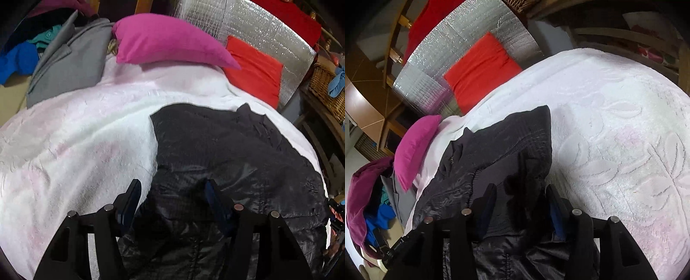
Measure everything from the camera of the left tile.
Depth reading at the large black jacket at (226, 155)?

About 14.9cm.

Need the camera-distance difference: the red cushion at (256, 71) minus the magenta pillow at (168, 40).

About 28.5cm.

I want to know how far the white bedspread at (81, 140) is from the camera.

About 16.8cm.

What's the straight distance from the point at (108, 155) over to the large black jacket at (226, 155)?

About 15.3cm.

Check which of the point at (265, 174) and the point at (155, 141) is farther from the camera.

The point at (155, 141).

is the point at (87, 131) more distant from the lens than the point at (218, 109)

No.

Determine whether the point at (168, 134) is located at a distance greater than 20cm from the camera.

No.

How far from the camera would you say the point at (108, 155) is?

About 16.6cm.

